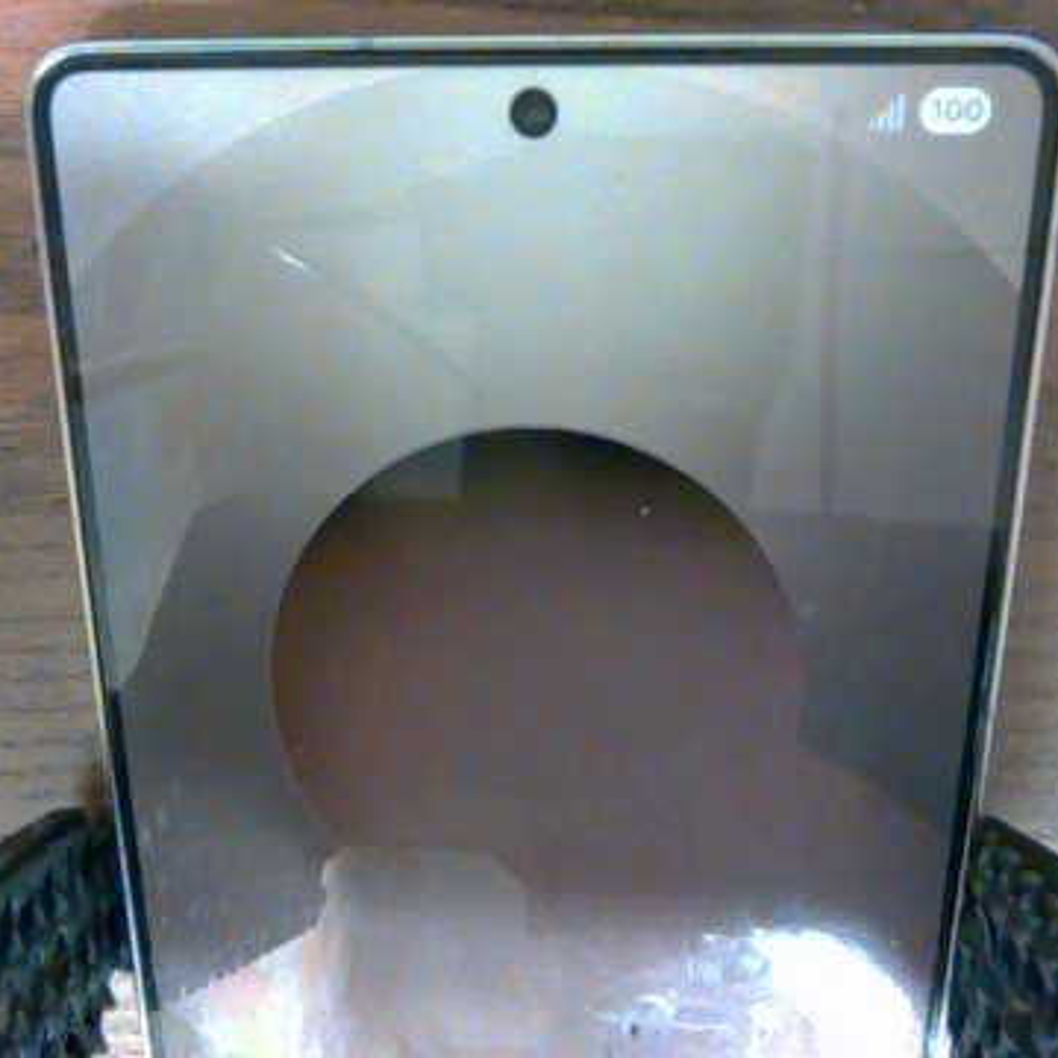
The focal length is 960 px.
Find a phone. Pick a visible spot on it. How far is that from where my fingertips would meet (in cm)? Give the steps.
Where the fingertips would meet: at (536, 869), depth ≈ 9.5 cm
Phone: at (548, 318), depth ≈ 7.4 cm
Forward = object depth − fingertip depth = 7.4 − 9.5 = -2.1 cm
Right of the fingertips ≈ 0.1 cm
Down from the fingertips ≈ -5.0 cm
Straight-line distance = √(forward² + right² + down²) = √((-2.1)² + 0.1² + (-5.0)²) = 5.4 cm
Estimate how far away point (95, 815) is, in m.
0.095
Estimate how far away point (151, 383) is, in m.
0.076
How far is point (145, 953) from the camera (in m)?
0.092
